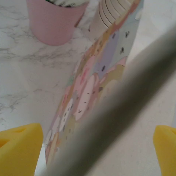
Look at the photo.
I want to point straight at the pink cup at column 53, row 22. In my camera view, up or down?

That's a move up.

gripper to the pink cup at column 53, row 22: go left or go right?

The answer is left.

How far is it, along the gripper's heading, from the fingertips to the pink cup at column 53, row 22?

Roughly 19.8 cm ahead of the tips.

